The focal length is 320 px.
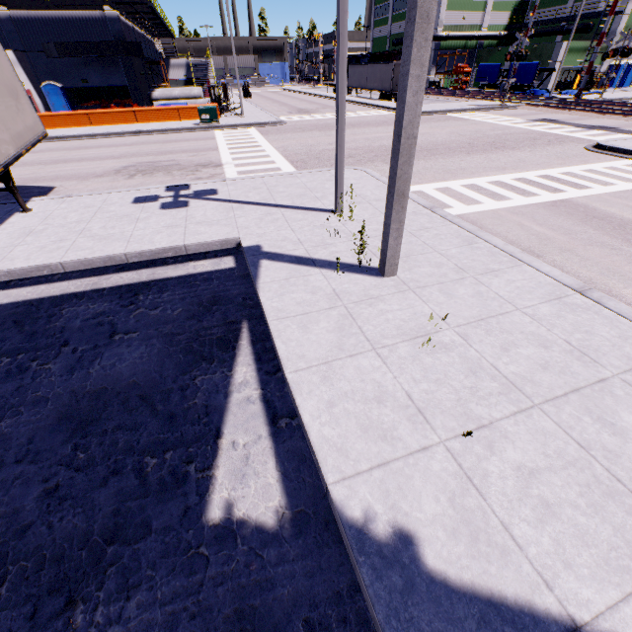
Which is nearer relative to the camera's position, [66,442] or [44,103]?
[66,442]

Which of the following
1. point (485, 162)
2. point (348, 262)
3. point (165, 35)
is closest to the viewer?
point (348, 262)

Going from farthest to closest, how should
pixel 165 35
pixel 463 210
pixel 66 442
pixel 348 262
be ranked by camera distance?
1. pixel 165 35
2. pixel 463 210
3. pixel 348 262
4. pixel 66 442

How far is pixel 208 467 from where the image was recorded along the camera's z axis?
395 centimetres

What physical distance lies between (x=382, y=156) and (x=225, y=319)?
496 inches

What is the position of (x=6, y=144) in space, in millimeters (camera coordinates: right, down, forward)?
(-8358, -4626, 8531)

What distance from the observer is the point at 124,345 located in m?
5.53

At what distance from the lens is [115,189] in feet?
38.6

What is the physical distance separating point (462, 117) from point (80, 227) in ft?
92.4

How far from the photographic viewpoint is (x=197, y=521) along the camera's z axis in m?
3.51

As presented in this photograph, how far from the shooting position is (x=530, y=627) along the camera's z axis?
215 centimetres

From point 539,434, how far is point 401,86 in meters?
4.50

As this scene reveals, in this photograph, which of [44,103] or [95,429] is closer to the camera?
[95,429]

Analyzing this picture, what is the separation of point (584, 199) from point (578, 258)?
4353mm

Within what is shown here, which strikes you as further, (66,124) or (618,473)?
(66,124)

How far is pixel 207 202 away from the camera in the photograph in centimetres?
940

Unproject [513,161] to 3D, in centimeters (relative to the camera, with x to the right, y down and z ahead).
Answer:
(837, -657, 1343)

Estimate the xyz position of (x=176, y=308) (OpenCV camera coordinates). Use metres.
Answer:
(-2.77, -0.15, 6.26)

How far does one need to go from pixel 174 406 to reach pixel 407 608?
12.1 ft

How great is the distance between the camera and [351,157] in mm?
14867

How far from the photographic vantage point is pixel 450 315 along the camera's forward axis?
4.85m

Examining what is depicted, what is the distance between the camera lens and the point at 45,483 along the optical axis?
3.82 meters

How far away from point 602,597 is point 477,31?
71416mm
